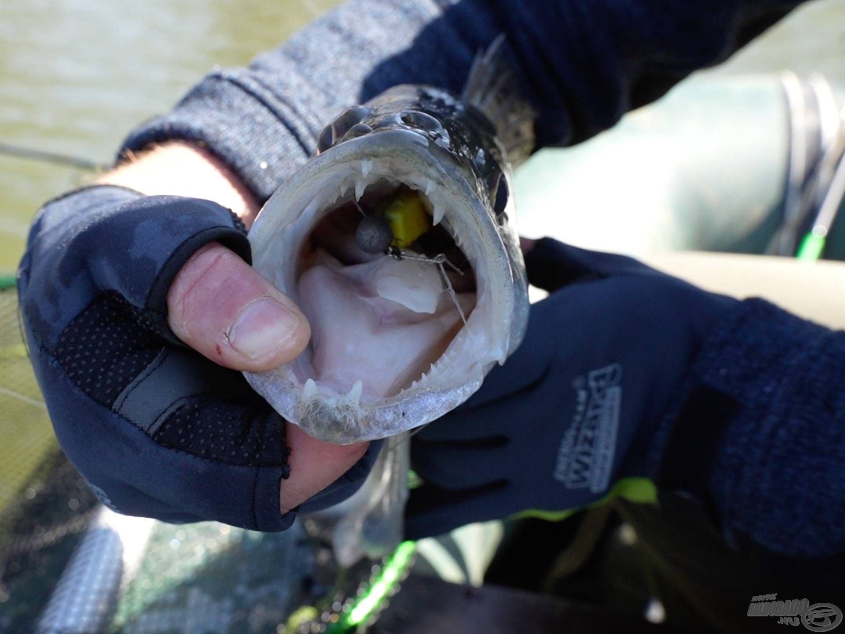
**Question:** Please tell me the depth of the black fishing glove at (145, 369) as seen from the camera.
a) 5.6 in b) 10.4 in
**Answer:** b

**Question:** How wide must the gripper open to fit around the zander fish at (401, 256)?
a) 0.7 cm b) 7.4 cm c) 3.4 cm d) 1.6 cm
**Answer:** b

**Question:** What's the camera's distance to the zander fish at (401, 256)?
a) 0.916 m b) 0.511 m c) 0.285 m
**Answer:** c

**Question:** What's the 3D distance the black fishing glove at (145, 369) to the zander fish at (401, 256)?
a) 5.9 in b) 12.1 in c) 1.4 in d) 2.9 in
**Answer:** d

